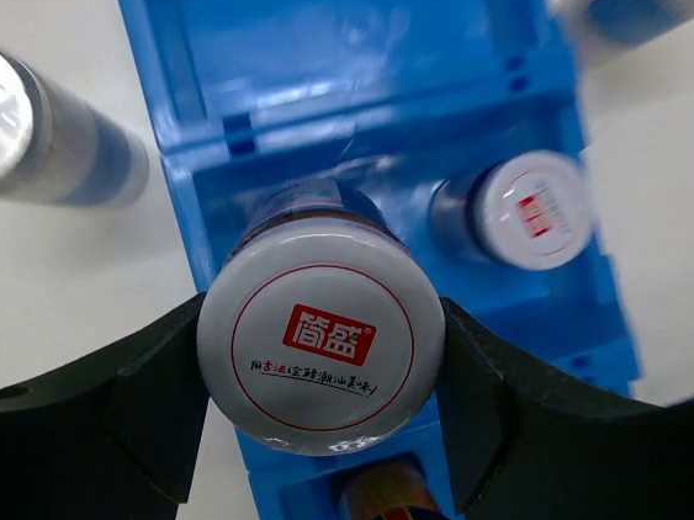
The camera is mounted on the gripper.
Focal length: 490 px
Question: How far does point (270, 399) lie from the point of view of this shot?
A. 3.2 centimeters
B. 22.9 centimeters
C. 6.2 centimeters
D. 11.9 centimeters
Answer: D. 11.9 centimeters

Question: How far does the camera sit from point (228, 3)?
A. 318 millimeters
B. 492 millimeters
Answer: A. 318 millimeters

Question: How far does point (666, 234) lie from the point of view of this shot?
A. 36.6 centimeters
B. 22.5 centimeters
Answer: A. 36.6 centimeters

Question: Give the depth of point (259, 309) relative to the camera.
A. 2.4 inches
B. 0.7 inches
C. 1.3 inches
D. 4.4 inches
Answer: D. 4.4 inches

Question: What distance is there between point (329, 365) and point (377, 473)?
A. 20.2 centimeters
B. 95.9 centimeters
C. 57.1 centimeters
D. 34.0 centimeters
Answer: A. 20.2 centimeters

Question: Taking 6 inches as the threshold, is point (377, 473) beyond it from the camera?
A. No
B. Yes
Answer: B. Yes

